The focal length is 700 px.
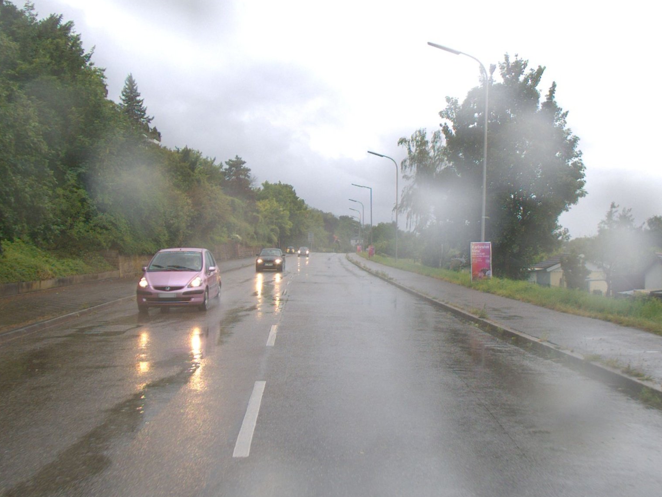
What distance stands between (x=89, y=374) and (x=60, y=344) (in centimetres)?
333

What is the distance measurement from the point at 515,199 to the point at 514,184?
92 cm

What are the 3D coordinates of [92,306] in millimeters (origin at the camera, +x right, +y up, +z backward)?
(-5826, -1354, -17098)

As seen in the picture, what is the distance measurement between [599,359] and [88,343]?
26.1ft

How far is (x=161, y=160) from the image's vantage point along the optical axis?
46221 millimetres

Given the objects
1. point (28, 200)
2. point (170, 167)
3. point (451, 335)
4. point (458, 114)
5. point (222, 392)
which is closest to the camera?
point (222, 392)

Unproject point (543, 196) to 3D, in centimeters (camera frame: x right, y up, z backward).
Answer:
(1353, 315, -4471)

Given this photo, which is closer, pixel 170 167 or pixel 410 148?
pixel 170 167

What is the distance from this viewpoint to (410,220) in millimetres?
75789

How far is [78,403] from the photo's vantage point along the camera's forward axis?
272 inches

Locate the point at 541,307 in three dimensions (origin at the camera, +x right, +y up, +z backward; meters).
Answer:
(5.33, -1.42, -17.74)

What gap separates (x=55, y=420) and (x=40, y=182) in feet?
42.4

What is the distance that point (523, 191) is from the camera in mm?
42570

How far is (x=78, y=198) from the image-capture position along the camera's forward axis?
27.3m

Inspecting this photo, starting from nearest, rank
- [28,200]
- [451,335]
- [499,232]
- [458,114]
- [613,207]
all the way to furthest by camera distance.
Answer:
[451,335], [28,200], [613,207], [499,232], [458,114]

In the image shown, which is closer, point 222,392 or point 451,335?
point 222,392

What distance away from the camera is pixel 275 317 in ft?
51.8

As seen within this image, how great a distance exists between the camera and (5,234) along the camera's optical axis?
1638cm

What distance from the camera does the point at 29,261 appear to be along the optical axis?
22.4 metres

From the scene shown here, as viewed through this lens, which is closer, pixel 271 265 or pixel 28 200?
pixel 28 200

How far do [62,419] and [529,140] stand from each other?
37.9 meters

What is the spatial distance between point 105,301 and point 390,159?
3967cm

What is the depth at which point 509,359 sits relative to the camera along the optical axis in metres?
10.1
